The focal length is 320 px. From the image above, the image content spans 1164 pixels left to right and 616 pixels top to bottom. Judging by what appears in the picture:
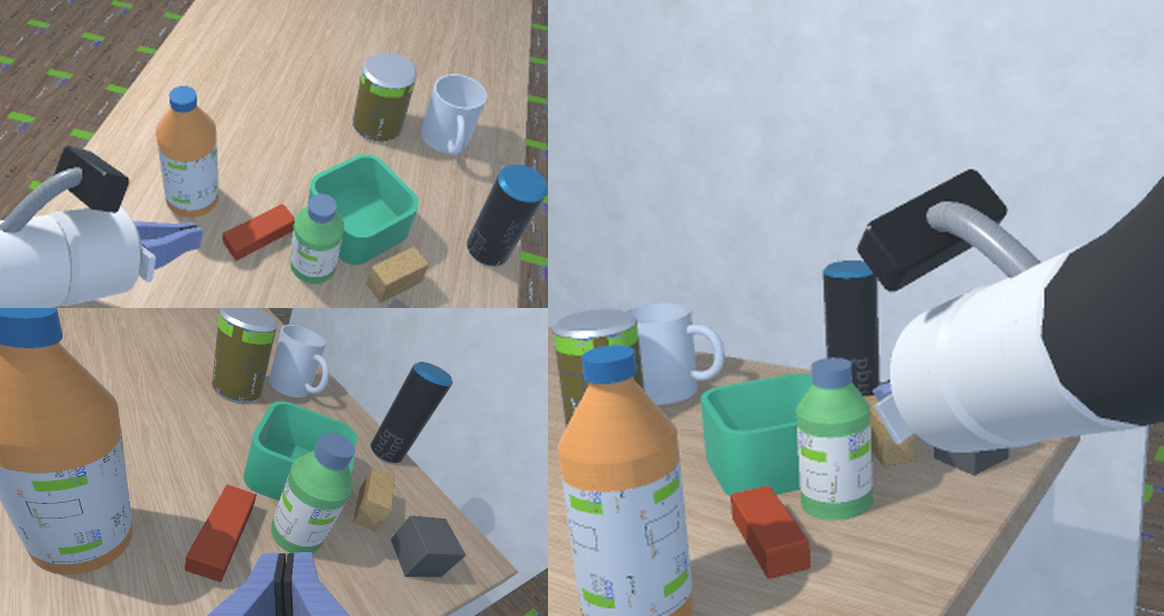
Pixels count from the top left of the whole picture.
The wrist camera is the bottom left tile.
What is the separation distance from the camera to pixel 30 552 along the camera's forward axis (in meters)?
0.234

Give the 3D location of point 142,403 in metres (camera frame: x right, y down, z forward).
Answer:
(-0.162, -0.073, 0.421)

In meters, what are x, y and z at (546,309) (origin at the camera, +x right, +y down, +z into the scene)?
(0.487, -0.273, 0.539)

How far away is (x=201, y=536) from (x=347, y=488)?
0.125m

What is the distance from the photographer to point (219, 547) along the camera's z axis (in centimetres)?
26.2

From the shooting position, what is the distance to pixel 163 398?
43.8 cm

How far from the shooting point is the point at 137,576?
25.5 cm

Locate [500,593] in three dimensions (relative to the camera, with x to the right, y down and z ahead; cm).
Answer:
(50.6, 29.3, 64.8)

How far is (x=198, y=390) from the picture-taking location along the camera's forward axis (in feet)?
1.549

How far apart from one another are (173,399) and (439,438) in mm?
623

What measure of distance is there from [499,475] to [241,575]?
626mm

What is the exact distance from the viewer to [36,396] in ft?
0.545

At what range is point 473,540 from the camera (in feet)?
1.203

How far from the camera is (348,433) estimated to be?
38.2cm

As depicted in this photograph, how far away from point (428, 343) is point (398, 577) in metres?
0.660

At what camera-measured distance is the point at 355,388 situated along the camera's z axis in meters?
1.014
